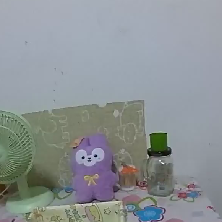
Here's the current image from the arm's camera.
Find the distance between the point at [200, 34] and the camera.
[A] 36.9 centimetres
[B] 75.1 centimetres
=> [B] 75.1 centimetres
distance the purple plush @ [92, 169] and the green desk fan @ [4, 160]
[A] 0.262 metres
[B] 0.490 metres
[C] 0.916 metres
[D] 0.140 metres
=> [A] 0.262 metres
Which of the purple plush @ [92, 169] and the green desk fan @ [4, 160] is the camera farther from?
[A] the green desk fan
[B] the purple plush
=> [B] the purple plush
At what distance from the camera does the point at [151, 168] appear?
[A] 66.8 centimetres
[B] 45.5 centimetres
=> [A] 66.8 centimetres
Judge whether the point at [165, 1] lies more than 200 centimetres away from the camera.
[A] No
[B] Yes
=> [A] No
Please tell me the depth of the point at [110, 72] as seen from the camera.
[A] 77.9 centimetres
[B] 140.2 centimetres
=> [A] 77.9 centimetres
